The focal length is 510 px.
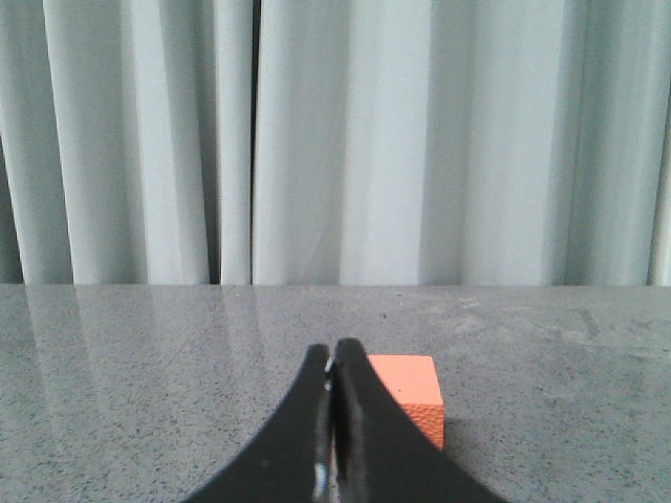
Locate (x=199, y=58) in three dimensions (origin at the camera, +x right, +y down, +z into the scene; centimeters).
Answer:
(-17.1, -23.5, 67.3)

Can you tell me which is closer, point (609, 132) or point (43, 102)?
point (609, 132)

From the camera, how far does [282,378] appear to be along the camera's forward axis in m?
0.46

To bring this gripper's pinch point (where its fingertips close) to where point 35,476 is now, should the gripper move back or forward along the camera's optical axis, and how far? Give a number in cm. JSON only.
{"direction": "forward", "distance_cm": 22.7}

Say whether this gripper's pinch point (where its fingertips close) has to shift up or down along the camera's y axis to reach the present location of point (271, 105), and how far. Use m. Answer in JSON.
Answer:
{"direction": "up", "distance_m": 0.202}

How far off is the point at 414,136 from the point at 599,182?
252mm

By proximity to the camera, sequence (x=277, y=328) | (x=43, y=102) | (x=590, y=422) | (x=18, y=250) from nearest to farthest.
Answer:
(x=590, y=422), (x=277, y=328), (x=43, y=102), (x=18, y=250)

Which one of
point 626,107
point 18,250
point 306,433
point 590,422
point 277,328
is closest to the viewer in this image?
point 306,433

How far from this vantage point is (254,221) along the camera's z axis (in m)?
0.70

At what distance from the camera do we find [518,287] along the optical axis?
2.251 feet

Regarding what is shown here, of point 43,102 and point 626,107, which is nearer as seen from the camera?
point 626,107

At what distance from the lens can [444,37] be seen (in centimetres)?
62.7

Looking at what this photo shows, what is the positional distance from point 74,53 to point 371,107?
386 millimetres

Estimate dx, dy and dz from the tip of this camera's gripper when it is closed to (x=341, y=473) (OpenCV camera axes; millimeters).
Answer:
(-1, 11, -20)

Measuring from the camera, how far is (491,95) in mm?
654

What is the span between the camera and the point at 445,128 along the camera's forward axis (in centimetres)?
66.1

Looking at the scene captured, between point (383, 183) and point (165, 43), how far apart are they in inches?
12.74

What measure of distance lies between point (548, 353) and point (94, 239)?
0.60 metres

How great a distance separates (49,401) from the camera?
1.424ft

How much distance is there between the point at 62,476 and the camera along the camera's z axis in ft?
1.12

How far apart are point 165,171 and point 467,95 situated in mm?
405

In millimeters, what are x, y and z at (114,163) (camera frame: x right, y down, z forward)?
(-302, -105, 722)

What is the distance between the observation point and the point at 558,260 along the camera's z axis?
698 millimetres

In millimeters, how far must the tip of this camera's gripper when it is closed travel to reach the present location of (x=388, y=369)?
240

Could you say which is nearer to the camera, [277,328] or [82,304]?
[277,328]

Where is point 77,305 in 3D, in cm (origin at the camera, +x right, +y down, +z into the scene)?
(-32.2, 8.3, 65.7)

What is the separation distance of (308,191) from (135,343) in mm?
289
